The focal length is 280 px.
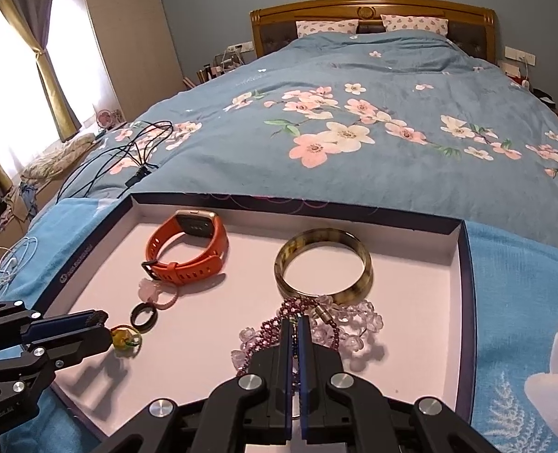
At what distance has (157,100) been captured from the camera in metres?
2.349

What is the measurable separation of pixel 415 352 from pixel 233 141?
1.470ft

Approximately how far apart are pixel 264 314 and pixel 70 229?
31.7 centimetres

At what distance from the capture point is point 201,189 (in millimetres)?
440

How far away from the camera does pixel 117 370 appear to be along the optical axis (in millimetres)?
148

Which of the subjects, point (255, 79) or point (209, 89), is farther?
point (209, 89)

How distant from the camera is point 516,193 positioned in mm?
313

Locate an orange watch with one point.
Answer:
(189,251)

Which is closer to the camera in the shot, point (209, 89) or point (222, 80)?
point (209, 89)

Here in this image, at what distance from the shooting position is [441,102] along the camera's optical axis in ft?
2.219

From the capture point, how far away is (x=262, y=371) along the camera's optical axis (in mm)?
82

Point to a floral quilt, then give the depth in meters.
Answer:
(337, 136), 0.449 meters

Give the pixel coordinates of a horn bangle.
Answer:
(323, 260)

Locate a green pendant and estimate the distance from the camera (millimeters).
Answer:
[123, 337], 157 millimeters

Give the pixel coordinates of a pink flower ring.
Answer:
[152,291]

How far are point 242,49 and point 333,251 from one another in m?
2.507

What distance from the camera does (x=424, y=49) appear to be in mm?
1195

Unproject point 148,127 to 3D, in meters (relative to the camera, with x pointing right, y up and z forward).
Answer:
(-0.494, 0.384, 0.951)

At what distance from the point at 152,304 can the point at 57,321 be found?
7.2 centimetres

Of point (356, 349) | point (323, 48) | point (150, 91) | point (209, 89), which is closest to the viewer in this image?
point (356, 349)

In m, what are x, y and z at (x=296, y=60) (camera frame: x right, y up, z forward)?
(0.081, 0.895, 1.332)

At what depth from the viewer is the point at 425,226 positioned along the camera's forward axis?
16.3 cm

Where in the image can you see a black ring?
(144, 316)
